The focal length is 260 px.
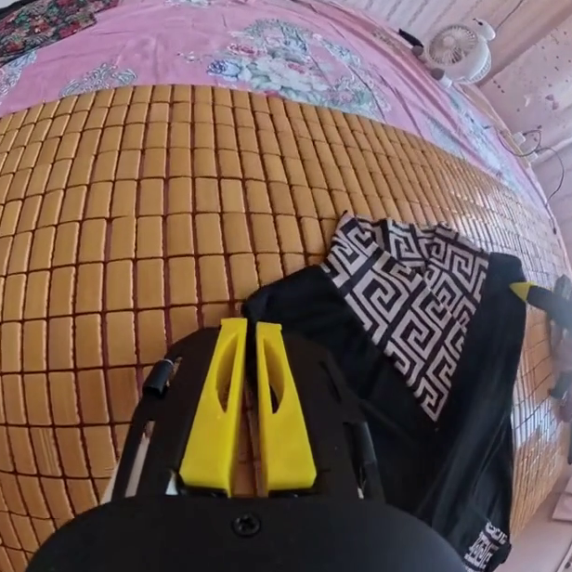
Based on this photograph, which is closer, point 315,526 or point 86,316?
point 315,526

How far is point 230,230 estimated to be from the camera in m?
0.22

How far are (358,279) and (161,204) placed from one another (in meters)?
0.19

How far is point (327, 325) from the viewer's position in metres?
0.21

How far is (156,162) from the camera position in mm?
219

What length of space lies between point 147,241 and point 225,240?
65 millimetres

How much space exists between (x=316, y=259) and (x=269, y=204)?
0.07 meters

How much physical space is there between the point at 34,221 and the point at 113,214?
8.0 centimetres

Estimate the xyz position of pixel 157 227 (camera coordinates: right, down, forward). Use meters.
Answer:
(-0.105, -0.051, 0.198)

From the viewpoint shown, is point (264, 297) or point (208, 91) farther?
point (208, 91)

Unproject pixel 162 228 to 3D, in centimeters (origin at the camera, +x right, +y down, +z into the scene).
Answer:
(-10.1, -5.0, 20.0)

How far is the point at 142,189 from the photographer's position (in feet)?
0.67

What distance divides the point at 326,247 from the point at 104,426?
0.24 metres

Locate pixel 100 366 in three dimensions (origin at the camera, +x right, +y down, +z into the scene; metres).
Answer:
(-0.130, 0.054, 0.149)

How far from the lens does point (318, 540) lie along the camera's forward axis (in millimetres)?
37

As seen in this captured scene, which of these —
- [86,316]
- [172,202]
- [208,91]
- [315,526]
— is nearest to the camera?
[315,526]

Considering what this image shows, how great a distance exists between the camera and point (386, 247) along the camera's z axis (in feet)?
0.87

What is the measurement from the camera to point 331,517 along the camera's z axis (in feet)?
0.14

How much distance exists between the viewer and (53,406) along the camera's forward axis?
0.13 metres

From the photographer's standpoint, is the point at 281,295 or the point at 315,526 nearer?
the point at 315,526

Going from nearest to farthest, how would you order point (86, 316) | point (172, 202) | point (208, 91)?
point (86, 316)
point (172, 202)
point (208, 91)

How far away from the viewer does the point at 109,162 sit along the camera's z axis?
201 mm

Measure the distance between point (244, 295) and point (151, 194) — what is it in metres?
0.12
